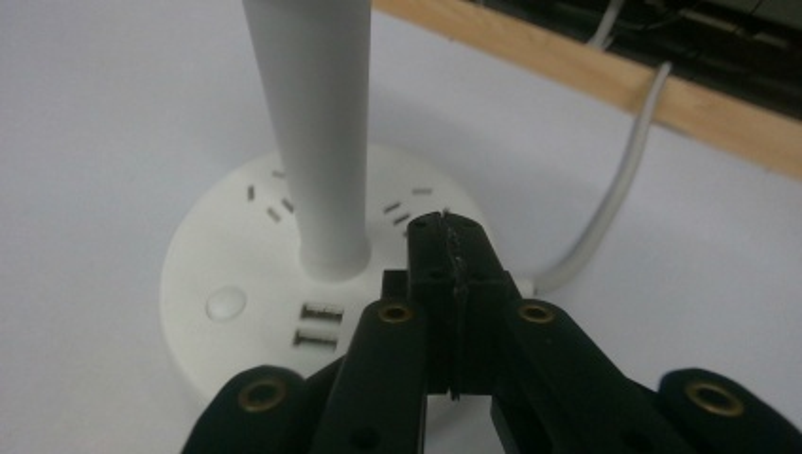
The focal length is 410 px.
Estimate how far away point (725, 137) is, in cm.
27.6
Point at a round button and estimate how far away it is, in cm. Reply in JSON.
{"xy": [226, 305], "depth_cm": 12.9}
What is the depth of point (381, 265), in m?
0.14
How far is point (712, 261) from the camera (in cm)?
18.9
